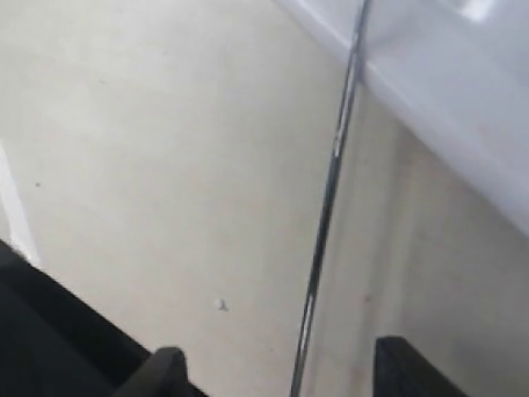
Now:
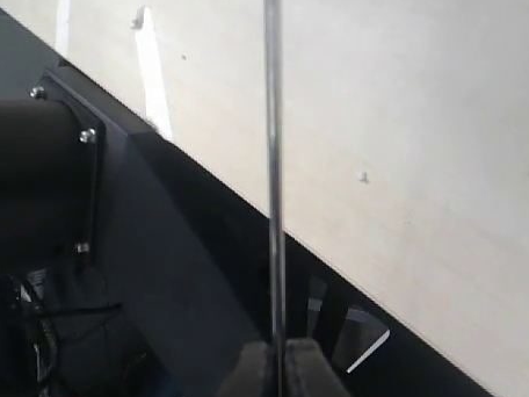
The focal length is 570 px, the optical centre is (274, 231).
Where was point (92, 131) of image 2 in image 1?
out of view
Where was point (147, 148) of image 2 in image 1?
[15, 282]
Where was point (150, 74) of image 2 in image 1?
[10, 203]
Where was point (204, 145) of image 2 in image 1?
[72, 274]
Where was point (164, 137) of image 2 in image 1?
[32, 264]
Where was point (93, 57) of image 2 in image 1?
out of view
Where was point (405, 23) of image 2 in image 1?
[226, 150]
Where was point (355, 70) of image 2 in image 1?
[192, 196]
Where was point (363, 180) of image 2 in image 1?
[222, 308]
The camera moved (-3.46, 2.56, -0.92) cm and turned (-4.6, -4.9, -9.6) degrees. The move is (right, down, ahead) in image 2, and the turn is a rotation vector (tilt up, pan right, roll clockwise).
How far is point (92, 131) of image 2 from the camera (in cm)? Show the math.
Same point in image 1: out of view, so can't triangulate
Depth by eye: about 31.4 cm
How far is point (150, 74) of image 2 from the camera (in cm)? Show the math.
Same point in image 1: (10, 203)
Lens distortion: small
Corrected for the turn = (10, 203) rotated by (4.6, 4.9, 9.6) degrees = (76, 120)
Parallax in x = 76 - 150 = -74 px
Pixels from centre = 76 - 274 = -198 px
Depth = (focal length * move right - pixels from centre * move ahead) / parallax = (570 * (-3.46) - (-198) * (-0.92)) / (-74) = (-1972.2 - 182.16) / (-74) = -2154.36 / (-74) = 29.1 cm
